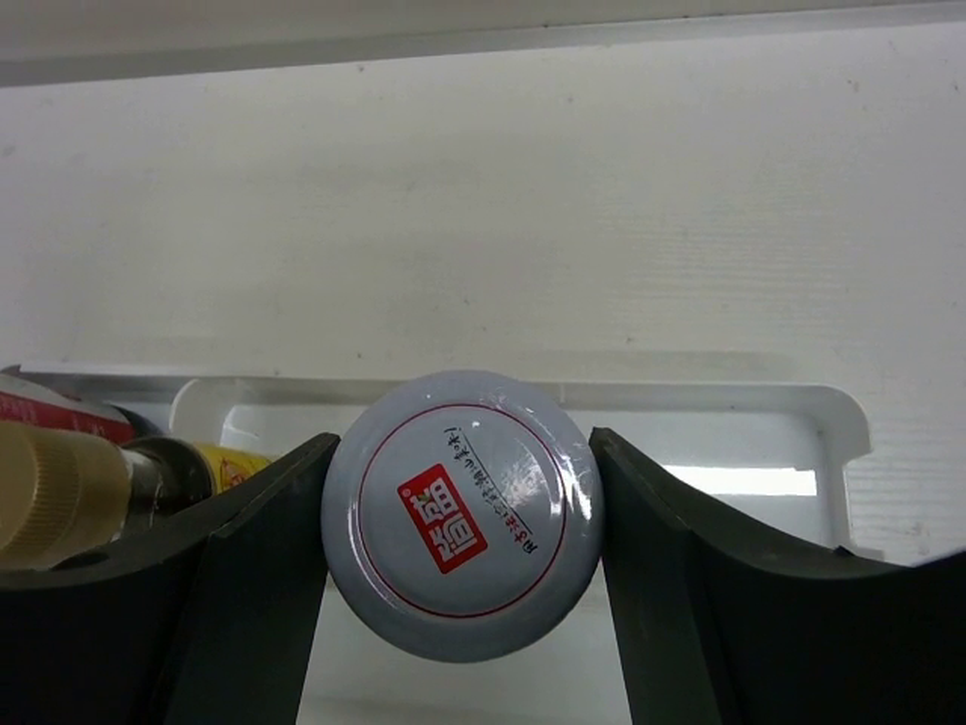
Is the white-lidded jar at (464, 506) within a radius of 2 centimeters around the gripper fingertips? no
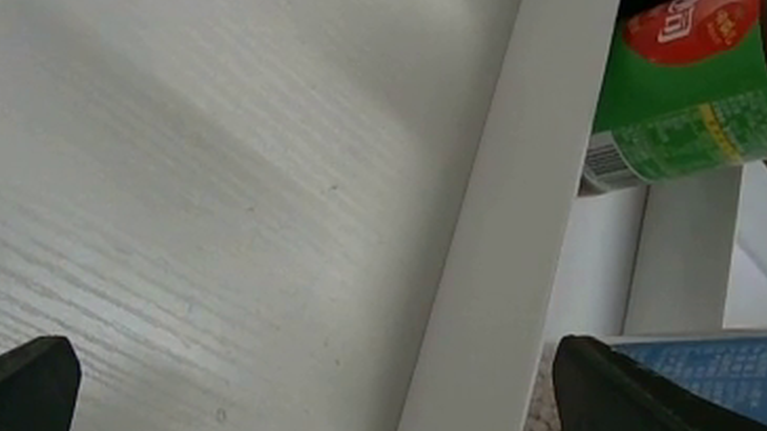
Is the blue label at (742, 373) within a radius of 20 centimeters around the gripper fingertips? yes
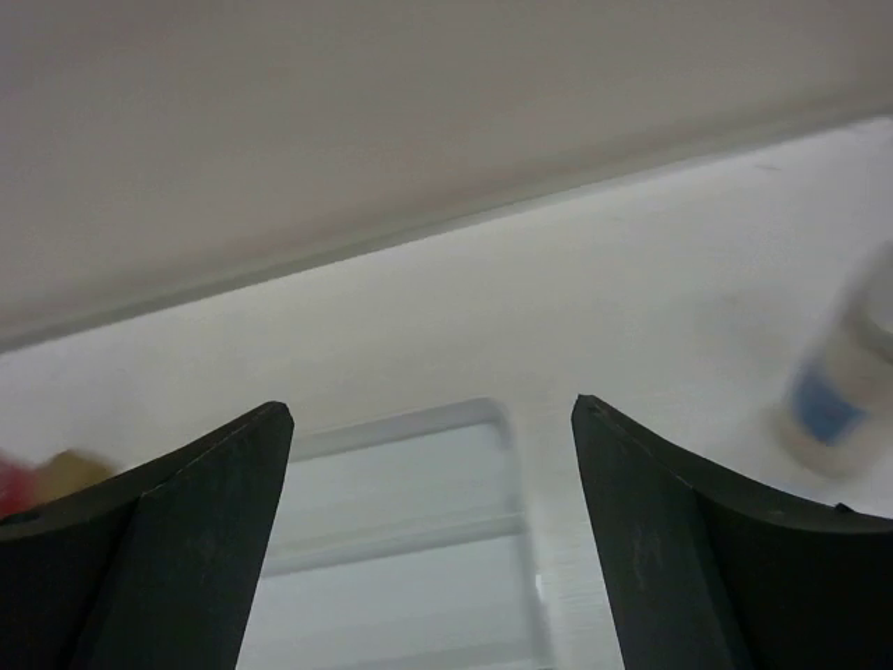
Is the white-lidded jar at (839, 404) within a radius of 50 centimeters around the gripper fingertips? yes
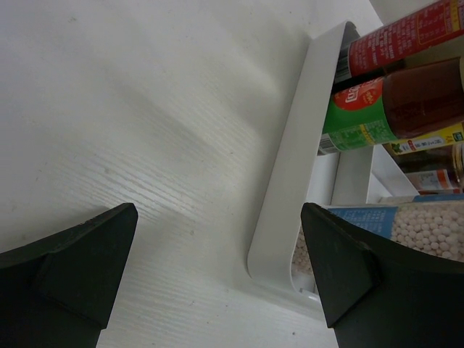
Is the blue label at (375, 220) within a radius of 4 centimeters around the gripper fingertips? no
